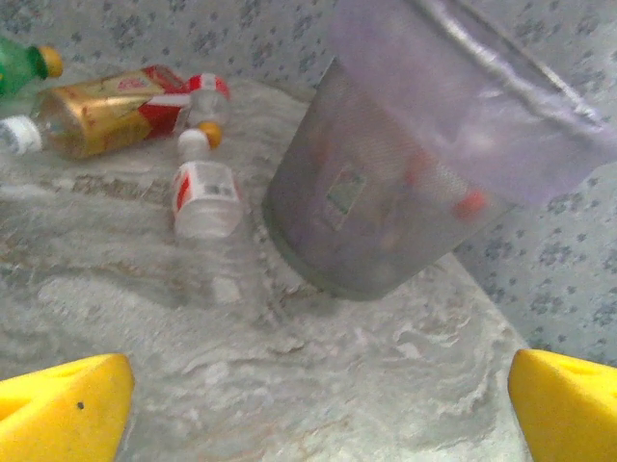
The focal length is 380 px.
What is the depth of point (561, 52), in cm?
54.9
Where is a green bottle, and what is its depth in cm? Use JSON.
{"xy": [22, 63], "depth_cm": 36.5}
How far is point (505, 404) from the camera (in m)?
0.470
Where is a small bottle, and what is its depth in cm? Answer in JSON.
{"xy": [208, 211], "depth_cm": 34.6}
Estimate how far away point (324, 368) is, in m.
0.370
